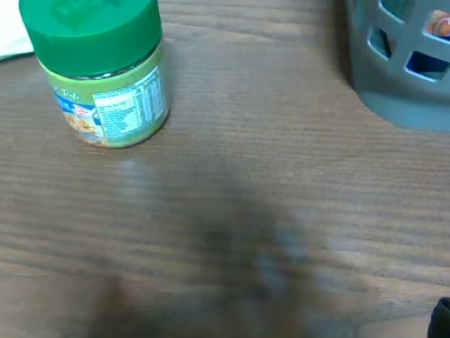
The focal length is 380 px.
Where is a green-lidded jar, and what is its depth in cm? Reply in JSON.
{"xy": [91, 15], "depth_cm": 17.5}
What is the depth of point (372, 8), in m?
0.19
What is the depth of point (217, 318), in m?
0.18
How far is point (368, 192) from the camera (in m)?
0.21
